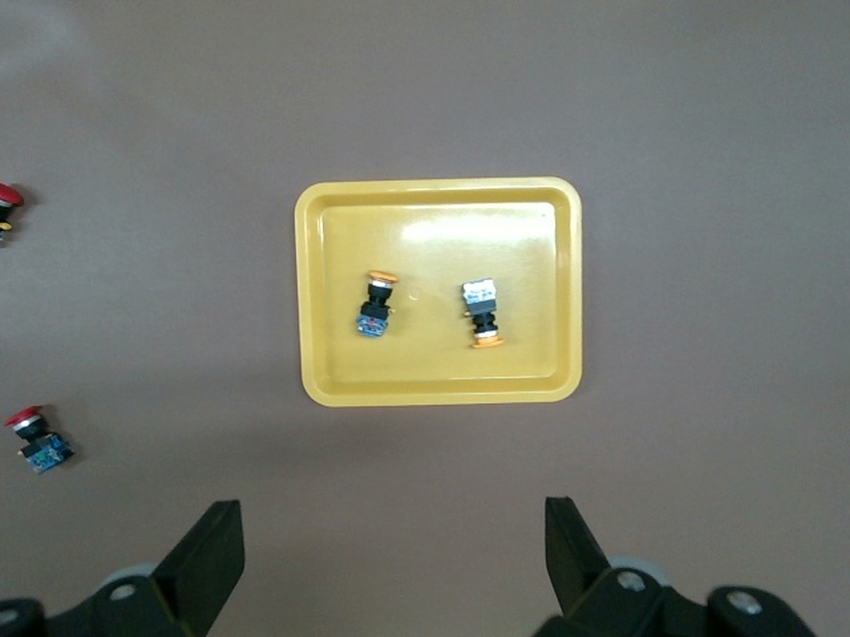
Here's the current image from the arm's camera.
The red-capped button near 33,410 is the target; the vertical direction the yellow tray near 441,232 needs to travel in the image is down.
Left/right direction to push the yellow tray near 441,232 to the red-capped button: left.
